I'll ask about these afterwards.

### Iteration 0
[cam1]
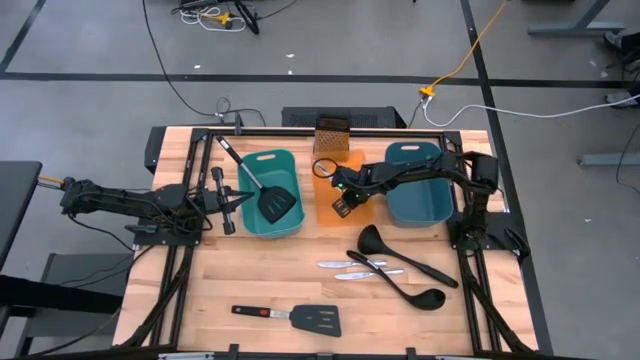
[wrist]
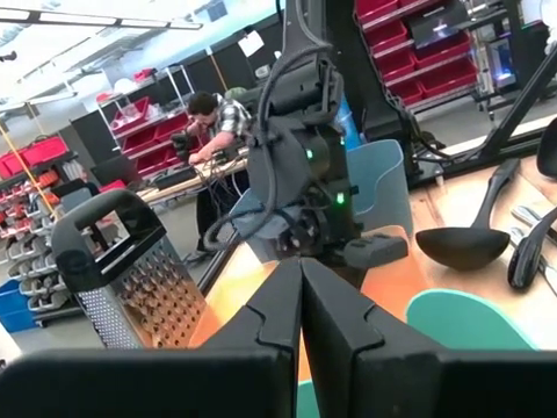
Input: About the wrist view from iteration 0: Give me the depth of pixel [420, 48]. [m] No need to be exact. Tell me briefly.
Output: It's 3.6 m away.

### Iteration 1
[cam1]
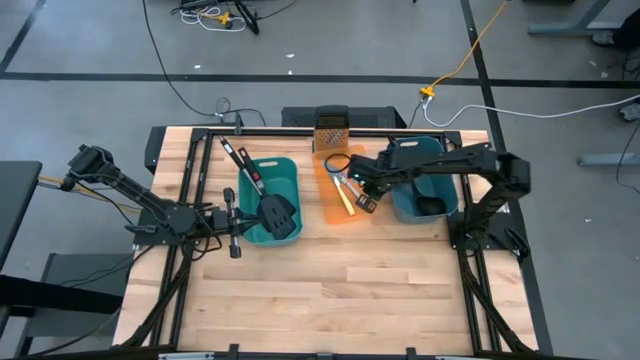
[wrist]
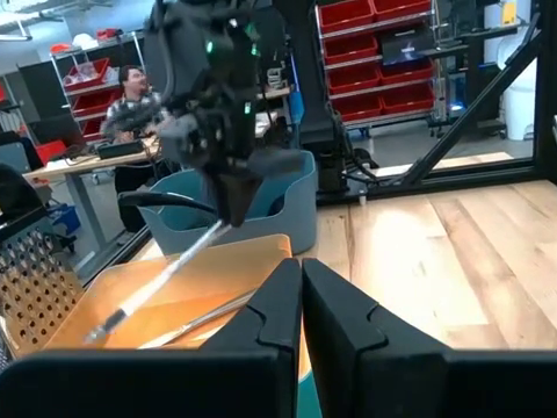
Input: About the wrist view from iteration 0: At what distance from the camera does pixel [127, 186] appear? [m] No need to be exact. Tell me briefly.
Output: 3.0 m, roughly.
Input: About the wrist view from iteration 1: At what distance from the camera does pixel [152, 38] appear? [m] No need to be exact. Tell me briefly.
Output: Around 0.3 m.
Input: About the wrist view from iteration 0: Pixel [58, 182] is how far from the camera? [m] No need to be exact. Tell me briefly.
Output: The camera is 2.7 m from pixel [58, 182].
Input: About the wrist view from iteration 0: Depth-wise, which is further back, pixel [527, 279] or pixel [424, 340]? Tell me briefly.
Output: Pixel [527, 279] is the farther one.
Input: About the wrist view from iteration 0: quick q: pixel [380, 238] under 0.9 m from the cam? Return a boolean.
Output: True
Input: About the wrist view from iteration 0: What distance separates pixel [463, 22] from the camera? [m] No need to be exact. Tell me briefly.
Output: The depth is 3.3 m.
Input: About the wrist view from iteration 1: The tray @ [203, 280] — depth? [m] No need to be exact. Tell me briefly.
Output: Its depth is about 0.5 m.
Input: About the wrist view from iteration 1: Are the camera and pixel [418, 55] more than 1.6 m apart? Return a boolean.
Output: True
